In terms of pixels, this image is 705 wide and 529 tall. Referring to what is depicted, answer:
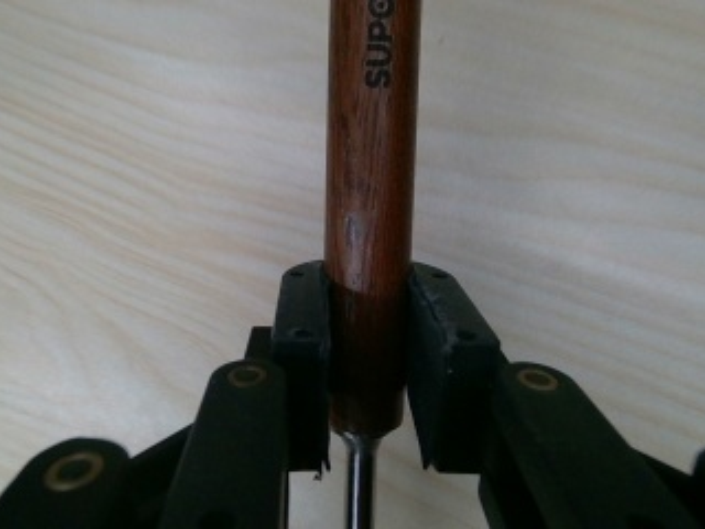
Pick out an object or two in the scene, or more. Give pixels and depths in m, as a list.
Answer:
- handle (371,166): 0.082 m

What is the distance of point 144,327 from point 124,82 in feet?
0.29

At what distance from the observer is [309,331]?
7.3 centimetres

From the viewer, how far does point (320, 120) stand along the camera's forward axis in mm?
158

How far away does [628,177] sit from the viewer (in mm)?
149

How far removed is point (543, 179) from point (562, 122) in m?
0.02

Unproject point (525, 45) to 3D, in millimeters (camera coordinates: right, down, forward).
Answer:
(55, -70, 156)

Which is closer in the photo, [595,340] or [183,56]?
[595,340]

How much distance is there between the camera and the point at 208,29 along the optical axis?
165 mm

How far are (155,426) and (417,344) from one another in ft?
0.35

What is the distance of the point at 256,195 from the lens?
0.16 metres

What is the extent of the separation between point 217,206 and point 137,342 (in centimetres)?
5.2

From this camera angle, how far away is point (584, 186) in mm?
150

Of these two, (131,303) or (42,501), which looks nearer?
(42,501)

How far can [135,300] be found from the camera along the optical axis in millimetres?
155

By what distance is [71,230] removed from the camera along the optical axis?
0.16 metres

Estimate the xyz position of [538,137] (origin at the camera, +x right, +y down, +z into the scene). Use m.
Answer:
(0.057, -0.039, 0.153)
